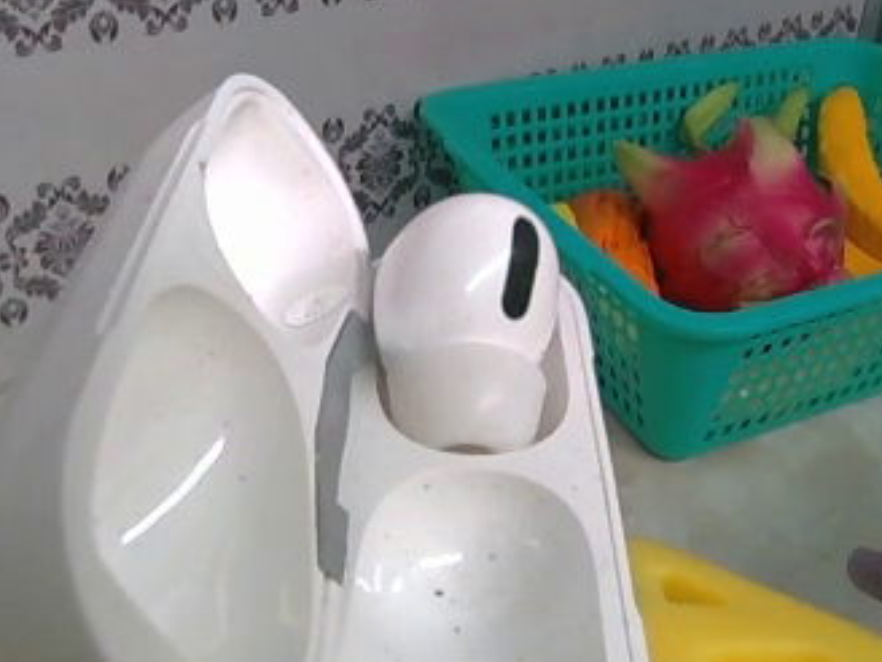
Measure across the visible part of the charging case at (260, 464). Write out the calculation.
Real size ~ 4.0 cm
Endpoints: (39, 358), (645, 648)
Size in pixels = sqrt((645 - 39)**2 + (648 - 358)**2) = 672 px
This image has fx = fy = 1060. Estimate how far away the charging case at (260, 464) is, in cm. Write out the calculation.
Distance from the camera = focal length * real size / size in pixels = 1060 * 4.0 / 672 = 6.3 cm
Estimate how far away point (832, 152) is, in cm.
65.0
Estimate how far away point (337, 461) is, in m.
0.077
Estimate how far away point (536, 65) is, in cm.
65.0
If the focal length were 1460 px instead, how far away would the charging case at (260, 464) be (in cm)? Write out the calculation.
Distance from the camera = focal length * real size / size in pixels = 1460 * 4.0 / 672 = 8.7 cm
